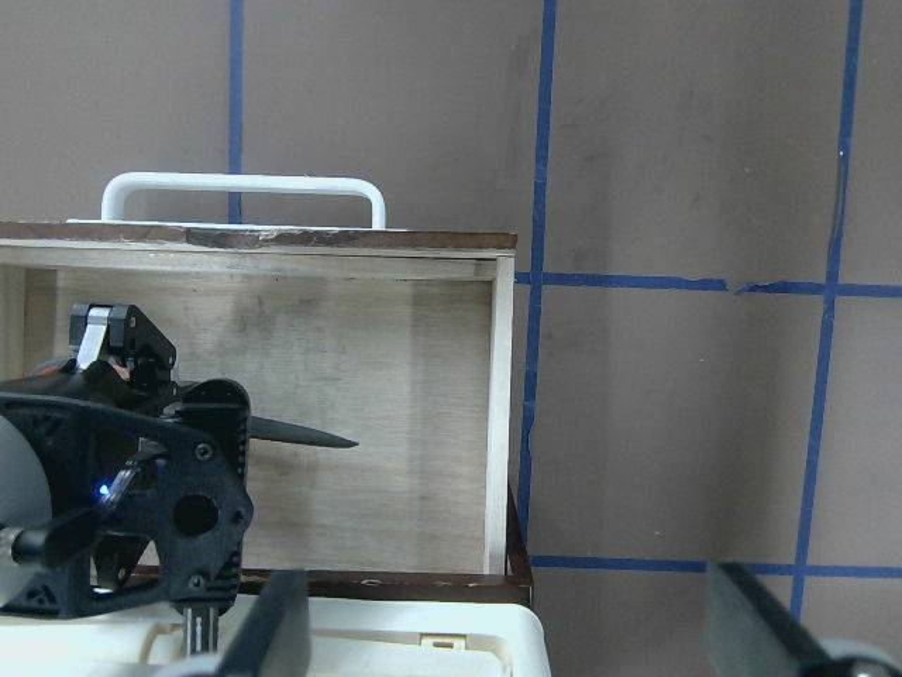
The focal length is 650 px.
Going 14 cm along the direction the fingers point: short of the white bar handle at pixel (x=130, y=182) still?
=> Yes
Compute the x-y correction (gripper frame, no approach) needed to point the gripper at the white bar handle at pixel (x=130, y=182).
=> Left 8.0 in / up 5.1 in
